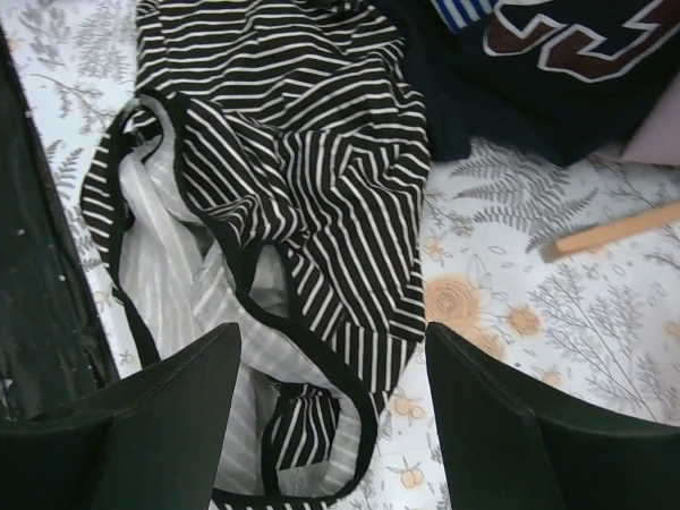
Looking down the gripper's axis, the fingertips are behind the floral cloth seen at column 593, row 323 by 9.9 cm.
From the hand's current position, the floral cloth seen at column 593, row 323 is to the right.
